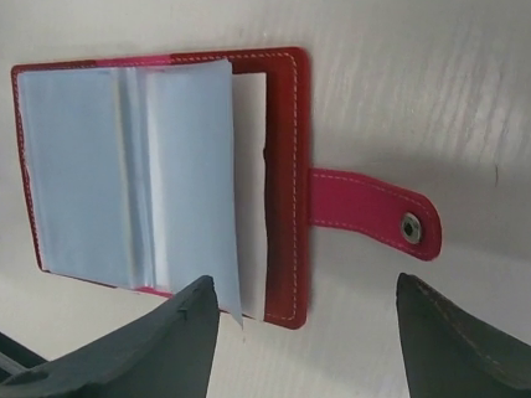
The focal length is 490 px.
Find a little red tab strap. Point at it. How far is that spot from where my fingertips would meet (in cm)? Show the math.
Where the fingertips would meet: at (308, 285), depth ≈ 14.9 cm
Little red tab strap: at (354, 202), depth ≈ 16.9 cm
Forward = object depth - fingertip depth = 16.9 - 14.9 = 2.0 cm
Right of the fingertips ≈ 1.6 cm
Down from the fingertips ≈ -2.6 cm
Straight-line distance = √(forward² + right² + down²) = √(2.0² + 1.6² + (-2.6)²) = 3.6 cm
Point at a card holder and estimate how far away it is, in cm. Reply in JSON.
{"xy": [304, 196], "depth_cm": 17.7}
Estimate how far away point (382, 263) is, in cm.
17.3
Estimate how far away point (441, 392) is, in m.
0.101
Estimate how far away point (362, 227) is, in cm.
16.9
